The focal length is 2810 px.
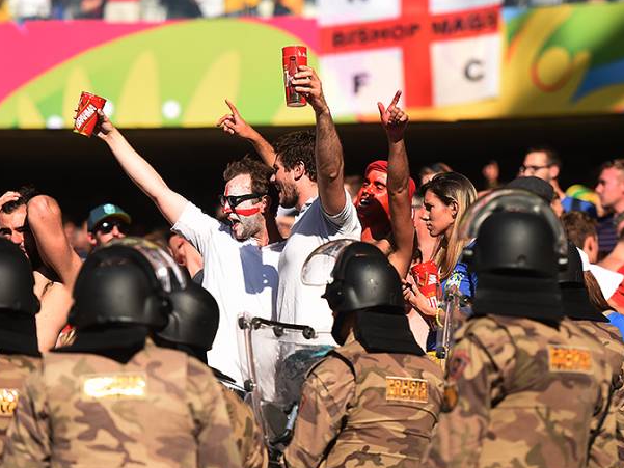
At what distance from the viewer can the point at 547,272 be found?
9.14m

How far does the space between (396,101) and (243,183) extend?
1.24 m

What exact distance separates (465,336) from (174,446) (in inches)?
39.0

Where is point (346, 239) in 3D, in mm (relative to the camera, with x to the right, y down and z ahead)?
(147, 22, 12054)

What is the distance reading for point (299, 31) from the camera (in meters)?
30.8

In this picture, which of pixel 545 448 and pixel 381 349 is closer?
pixel 545 448

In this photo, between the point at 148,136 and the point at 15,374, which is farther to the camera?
the point at 148,136

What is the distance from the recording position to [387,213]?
1530cm

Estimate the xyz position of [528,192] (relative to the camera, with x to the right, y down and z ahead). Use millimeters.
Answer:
(740, -142, 9582)

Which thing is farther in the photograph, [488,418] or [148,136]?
[148,136]

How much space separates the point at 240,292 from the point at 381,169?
6.29ft

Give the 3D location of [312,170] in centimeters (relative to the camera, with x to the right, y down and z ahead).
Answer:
(0, -31, 1378)

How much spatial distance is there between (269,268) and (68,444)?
518 cm

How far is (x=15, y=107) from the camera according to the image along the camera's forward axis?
3191 centimetres

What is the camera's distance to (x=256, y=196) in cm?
1411

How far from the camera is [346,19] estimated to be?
3005 cm

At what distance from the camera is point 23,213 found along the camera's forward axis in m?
15.1

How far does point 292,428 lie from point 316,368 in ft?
3.21

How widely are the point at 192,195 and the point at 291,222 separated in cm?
2566

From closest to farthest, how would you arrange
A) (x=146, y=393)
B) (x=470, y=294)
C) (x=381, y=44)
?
(x=146, y=393) → (x=470, y=294) → (x=381, y=44)

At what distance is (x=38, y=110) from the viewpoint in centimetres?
3177

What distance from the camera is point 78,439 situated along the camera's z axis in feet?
28.4

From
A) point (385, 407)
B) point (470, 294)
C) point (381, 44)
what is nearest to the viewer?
point (385, 407)
